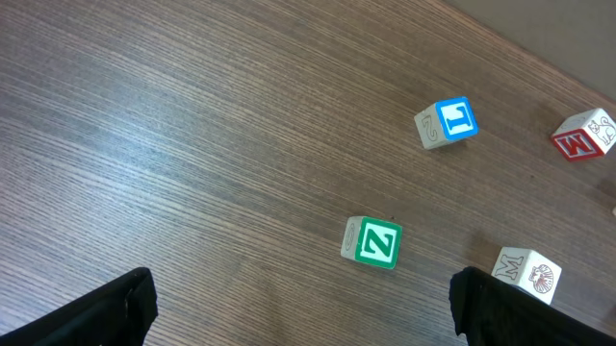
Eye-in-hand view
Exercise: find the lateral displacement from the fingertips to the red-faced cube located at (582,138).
24 cm to the right
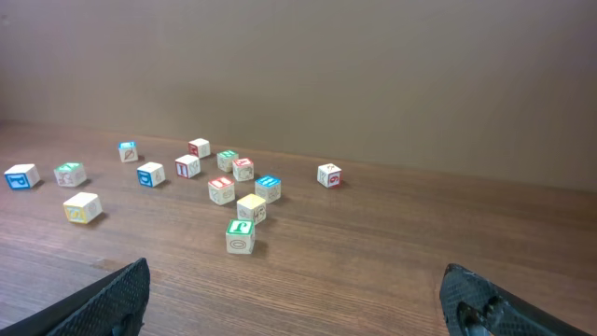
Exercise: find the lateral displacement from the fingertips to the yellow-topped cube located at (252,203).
6 cm to the left
